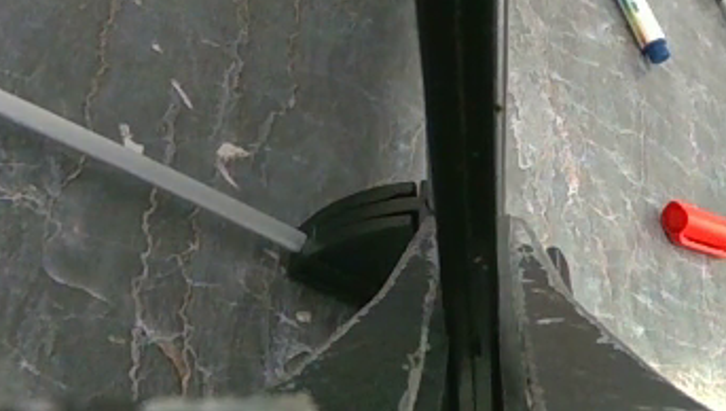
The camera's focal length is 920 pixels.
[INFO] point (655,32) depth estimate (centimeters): 37.5
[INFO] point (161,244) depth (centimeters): 19.7
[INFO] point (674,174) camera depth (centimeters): 34.4
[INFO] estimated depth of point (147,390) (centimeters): 18.2
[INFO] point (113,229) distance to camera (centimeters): 19.2
